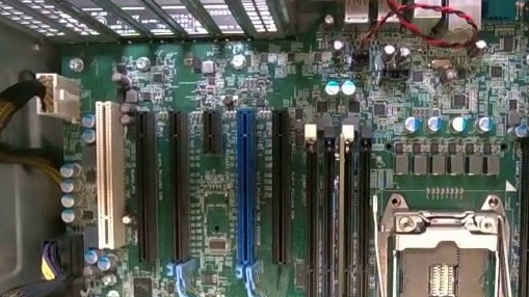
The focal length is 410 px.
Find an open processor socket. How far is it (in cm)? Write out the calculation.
Position in the image: (445, 277)
Edges: (381, 275), (508, 275)
Apparent size = 508 - 381 = 127 px
Real size ≈ 7.4 cm
Distance = focal length · real size / apparent size = 410 · 7.4 / 127 = 23.9 cm
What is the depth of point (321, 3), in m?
0.227
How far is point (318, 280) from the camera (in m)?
0.242
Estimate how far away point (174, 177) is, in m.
0.241
